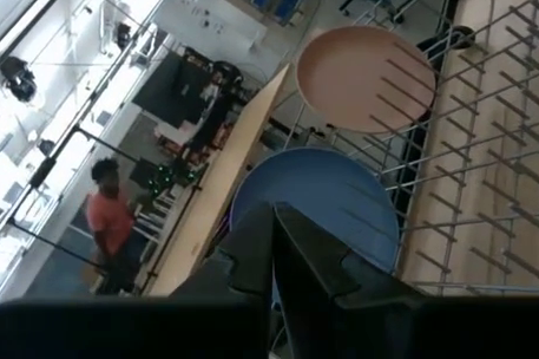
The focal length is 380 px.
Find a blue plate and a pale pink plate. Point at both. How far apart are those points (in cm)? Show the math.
Blue plate: at (310, 177), depth ≈ 49.4 cm
Pale pink plate: at (366, 76), depth ≈ 56.0 cm
Offset in the image plane ≈ 17.2 cm
Depth offset = 56.0 - 49.4 = 6.6 cm
Total distance = sqrt(offset in the image plane^2 + depth offset^2) = sqrt(17.2^2 + 6.6^2) = 18.4 cm
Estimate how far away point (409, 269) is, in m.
0.46
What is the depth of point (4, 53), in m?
2.53
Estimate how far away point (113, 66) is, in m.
4.29
